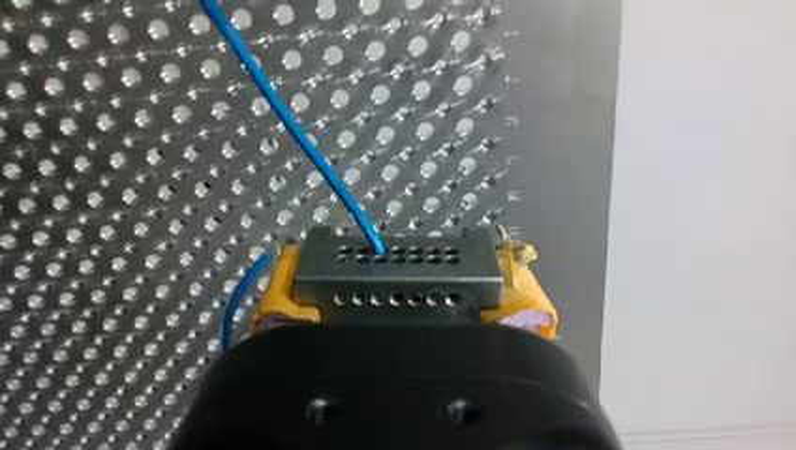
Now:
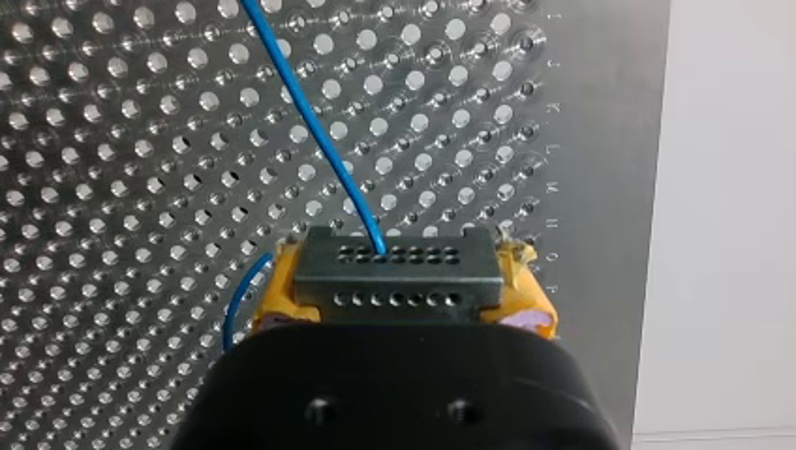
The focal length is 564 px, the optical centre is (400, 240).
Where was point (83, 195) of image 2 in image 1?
[60, 206]
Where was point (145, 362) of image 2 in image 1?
[122, 369]
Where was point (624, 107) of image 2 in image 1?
[579, 120]
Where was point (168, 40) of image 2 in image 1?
[142, 56]
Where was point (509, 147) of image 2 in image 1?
[471, 158]
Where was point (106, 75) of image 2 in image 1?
[81, 90]
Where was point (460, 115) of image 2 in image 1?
[424, 128]
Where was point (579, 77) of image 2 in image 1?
[535, 92]
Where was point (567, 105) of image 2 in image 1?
[526, 118]
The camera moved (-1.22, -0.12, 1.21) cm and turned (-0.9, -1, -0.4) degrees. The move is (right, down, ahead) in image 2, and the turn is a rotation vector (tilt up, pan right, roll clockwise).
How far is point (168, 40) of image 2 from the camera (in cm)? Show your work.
In image 1: (142, 56)
Lens distortion: small
Corrected for the turn = (142, 56) rotated by (0.9, 1, 0.4) degrees = (154, 46)
Disparity in x = 154 - 168 = -14 px
Pixels from centre = 154 - 400 = -246 px
Depth = (focal length × move right - pixels from centre × move ahead) / disparity = (564 × (-1.22) - (-246) × 1.21) / (-14) = (-688.08 - (-297.66)) / (-14) = -390.42 / (-14) = 27.9 cm
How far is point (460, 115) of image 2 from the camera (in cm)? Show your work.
In image 1: (424, 128)
Lens distortion: small
Corrected for the turn = (424, 128) rotated by (0.9, 1, 0.4) degrees = (435, 119)
Disparity in x = 435 - 460 = -25 px
Pixels from centre = 435 - 400 = 35 px
Depth = (focal length × move right - pixels from centre × move ahead) / disparity = (564 × (-1.22) - 35 × 1.21) / (-25) = (-688.08 - 42.35) / (-25) = -730.43 / (-25) = 29.2 cm
